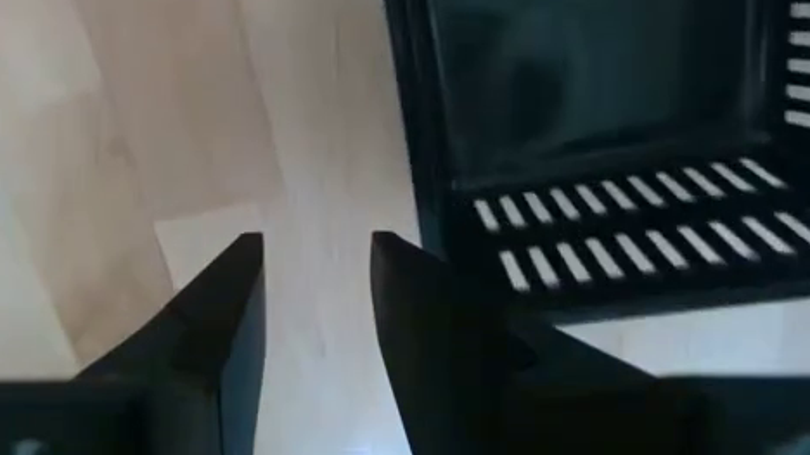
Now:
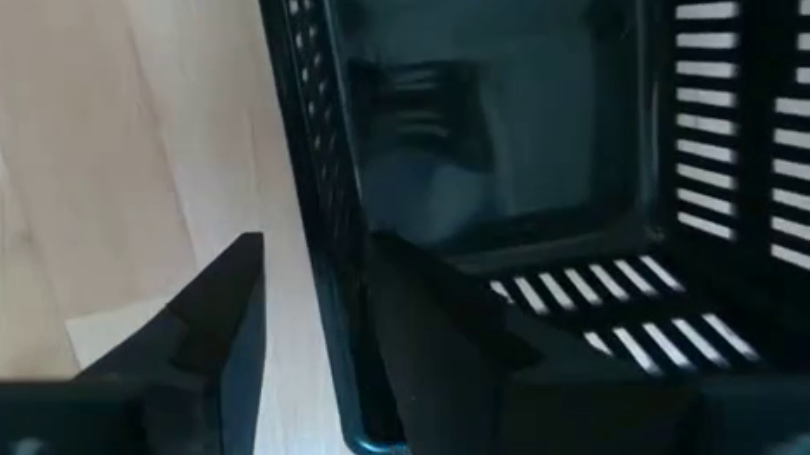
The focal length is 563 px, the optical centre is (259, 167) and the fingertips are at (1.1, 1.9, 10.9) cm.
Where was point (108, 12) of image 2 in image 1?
out of view
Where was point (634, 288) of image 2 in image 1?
[732, 187]
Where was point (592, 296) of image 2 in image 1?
[685, 196]
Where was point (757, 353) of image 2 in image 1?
out of view
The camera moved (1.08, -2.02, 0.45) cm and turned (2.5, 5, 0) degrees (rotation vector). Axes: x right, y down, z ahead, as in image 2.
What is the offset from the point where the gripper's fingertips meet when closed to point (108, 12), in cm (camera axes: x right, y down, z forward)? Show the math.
In image 1: out of view, so can't triangulate
Estimated depth ~ 15.2 cm
Right of the camera = (x - centre x) * depth / focal length = (108 - 259) * 15.2 / 563 = -4.1 cm
Down from the camera = (y - centre y) * depth / focal length = (12 - 167) * 15.2 / 563 = -4.2 cm
From the fingertips = (right, down, depth) - fingertips = (-4.1, -4.2, 15.2) - (1.1, 1.9, 10.9) = (-5.2, -6.1, 4.3) cm
Between the fingers? no
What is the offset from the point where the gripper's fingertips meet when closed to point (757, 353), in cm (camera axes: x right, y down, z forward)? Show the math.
In image 1: out of view, so can't triangulate
Estimated depth ~ 13.8 cm
Right of the camera ~ 12.4 cm
Down from the camera ~ 4.6 cm
From the fingertips = (right, down, depth) - fingertips = (12.4, 4.6, 13.8) - (1.1, 1.9, 10.9) = (11.3, 2.7, 2.9) cm
Between the fingers? no
